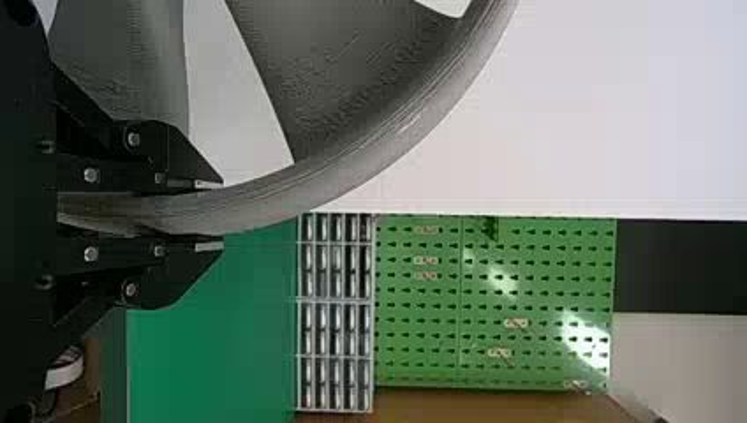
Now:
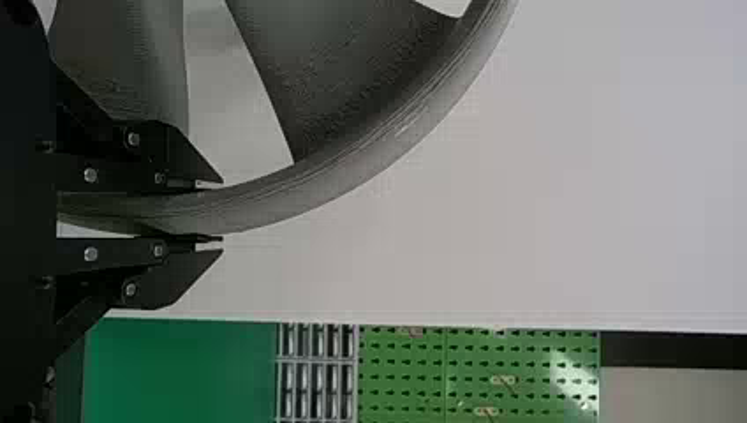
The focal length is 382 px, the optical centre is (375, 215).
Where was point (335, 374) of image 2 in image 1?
[353, 314]
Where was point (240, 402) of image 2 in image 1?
[263, 330]
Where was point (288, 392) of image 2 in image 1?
[307, 330]
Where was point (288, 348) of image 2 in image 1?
[306, 287]
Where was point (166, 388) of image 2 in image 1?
[195, 298]
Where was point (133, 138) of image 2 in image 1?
on the gripper
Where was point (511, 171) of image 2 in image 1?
[530, 63]
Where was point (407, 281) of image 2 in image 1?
[425, 172]
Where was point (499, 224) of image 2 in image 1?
[516, 116]
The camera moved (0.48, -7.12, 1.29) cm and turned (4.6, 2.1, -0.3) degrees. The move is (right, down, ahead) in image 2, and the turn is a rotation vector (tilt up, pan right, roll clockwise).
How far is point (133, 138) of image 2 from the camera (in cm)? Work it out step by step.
Match in image 1: it moves with the camera, so can't triangulate
Depth by eye ≈ 11.3 cm
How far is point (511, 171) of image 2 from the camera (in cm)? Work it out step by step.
Match in image 1: (530, 63)
Lens distortion: small
Without the rotation = (530, 63) rotated by (-4.6, -2.1, 0.3) degrees = (511, 100)
Disparity in y = 100 - 171 = -71 px
Pixels from centre = 100 - 215 = -115 px
Depth = (focal length · move down - pixels from centre · move ahead) / disparity = (382 · (-7.12) - (-115) · 1.29) / (-71) = (-2719.84 - (-148.35)) / (-71) = -2571.49 / (-71) = 36.2 cm
